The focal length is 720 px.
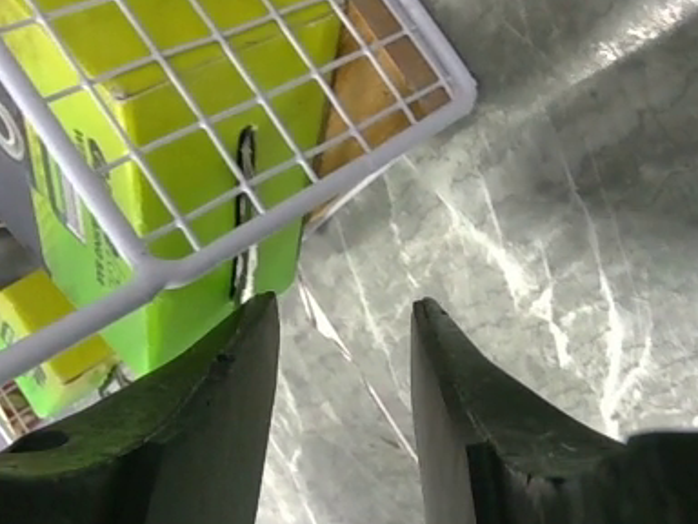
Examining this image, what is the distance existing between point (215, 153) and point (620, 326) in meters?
0.093

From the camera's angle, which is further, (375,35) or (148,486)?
(375,35)

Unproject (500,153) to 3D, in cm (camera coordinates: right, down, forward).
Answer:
(3.3, -2.3, 15.3)

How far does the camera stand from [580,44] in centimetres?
12.7

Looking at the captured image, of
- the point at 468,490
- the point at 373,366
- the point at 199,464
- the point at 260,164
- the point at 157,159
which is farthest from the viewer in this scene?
the point at 373,366

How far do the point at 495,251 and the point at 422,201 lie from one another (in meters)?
0.023

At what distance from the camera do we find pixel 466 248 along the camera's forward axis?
176 mm

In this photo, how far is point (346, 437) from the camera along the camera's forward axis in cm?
28.1

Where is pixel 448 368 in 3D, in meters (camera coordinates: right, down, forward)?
(0.014, 0.015, 0.103)

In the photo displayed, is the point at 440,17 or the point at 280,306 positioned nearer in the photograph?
the point at 440,17

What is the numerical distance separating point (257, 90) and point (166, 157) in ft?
0.064

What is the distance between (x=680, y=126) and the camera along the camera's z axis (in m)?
0.121

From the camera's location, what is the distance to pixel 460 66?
144 mm

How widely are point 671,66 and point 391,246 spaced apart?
9.6 cm

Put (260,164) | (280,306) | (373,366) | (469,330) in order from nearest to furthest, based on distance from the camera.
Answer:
(260,164), (469,330), (373,366), (280,306)

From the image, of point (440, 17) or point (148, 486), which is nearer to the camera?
point (148, 486)

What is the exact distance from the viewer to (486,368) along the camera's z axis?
0.337 feet

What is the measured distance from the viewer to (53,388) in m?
0.295

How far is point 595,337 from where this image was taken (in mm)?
161

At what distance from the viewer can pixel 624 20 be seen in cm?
11.8

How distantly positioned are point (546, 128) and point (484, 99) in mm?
15

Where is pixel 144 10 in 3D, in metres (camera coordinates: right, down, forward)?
(-0.036, -0.044, 0.124)

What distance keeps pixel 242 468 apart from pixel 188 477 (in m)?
0.034
